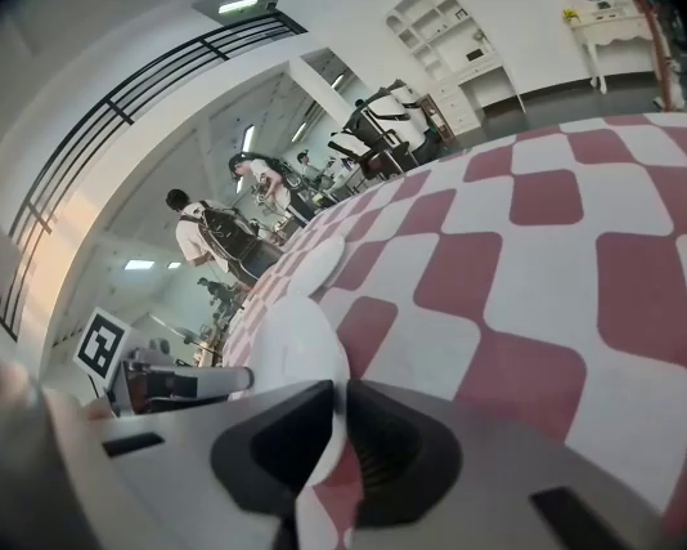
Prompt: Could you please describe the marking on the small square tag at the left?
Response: It has a blocky black-and-white marker pattern with a white border.

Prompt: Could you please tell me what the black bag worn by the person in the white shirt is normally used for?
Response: A backpack is normally used for carrying belongings on one's back.

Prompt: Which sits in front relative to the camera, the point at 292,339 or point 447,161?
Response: The point at 292,339

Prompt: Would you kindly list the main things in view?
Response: Gripper, tablecloth, white plates, people, chair, shelves, desk, railing

